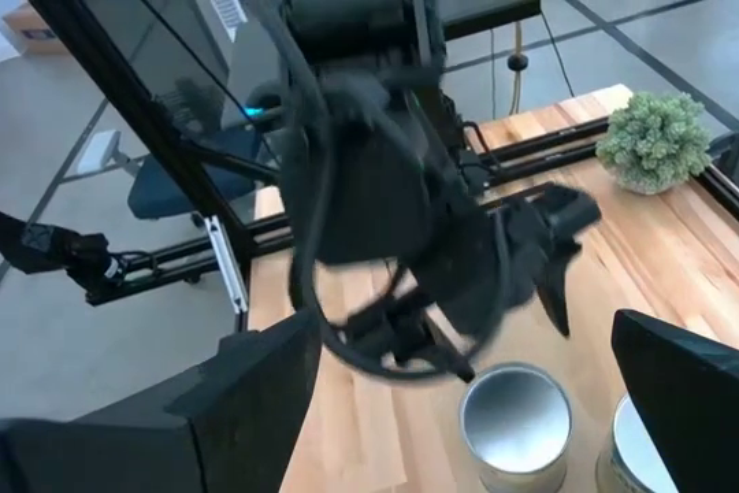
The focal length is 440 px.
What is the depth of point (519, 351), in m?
0.551
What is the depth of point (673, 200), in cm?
67.0
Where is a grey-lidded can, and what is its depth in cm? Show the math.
Position in the image: (515, 410)
Opposite edges: (461, 427), (571, 427)
Size in pixels = 571 - 461 = 110 px
Actual size ≈ 7.4 cm
Distance from the camera = focal length · actual size / size in pixels = 440 · 7.4 / 110 = 29.6 cm
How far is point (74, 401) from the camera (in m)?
1.661
